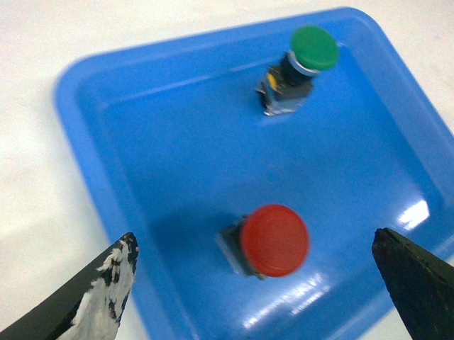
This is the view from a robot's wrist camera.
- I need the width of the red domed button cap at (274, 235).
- approximately 3.7 cm
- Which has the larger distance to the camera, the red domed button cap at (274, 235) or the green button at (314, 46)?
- the green button
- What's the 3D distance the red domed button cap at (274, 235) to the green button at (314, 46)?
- approximately 14.0 cm
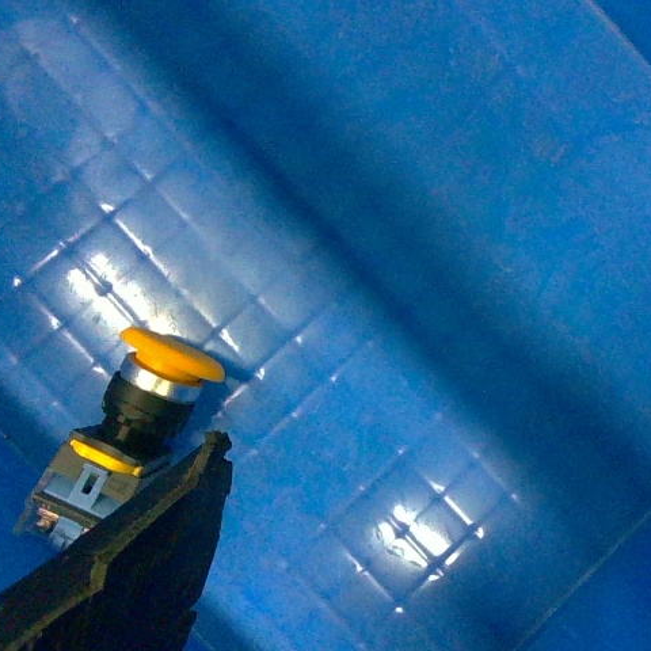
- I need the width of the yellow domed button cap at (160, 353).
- approximately 1.4 cm
